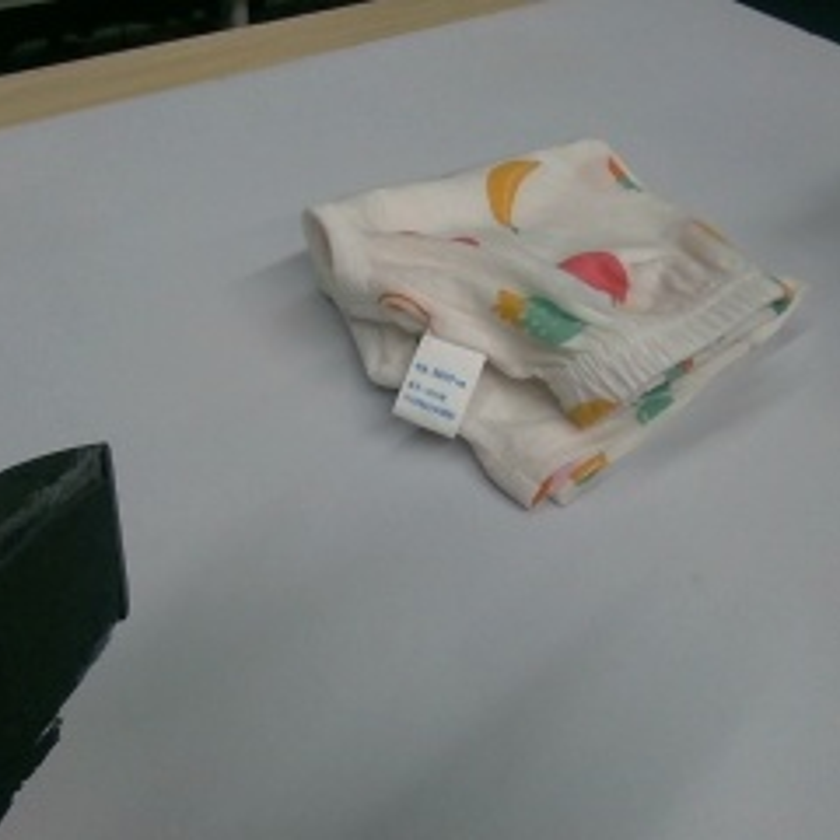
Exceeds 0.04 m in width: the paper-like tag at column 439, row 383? No.
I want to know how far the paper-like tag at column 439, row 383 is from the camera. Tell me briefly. The camera is 0.229 m from the paper-like tag at column 439, row 383.
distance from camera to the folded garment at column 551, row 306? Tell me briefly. Close to 0.232 m.
